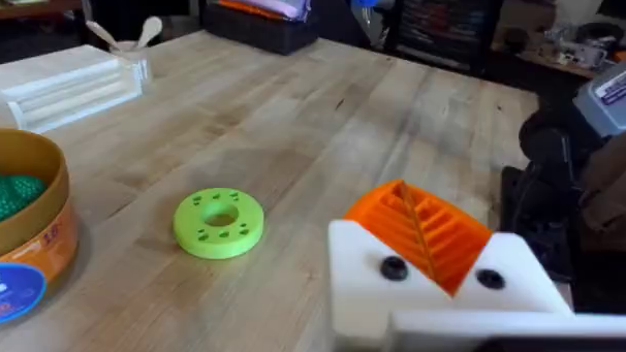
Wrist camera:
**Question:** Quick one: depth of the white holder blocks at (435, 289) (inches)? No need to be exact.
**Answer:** 4 inches

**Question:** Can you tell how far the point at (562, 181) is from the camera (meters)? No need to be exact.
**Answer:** 0.42 meters

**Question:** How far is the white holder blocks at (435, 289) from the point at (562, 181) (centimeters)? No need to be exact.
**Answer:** 40 centimeters

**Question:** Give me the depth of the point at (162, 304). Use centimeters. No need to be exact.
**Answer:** 32 centimeters

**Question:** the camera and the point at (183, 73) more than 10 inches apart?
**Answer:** Yep

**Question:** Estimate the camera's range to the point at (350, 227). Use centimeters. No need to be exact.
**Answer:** 14 centimeters

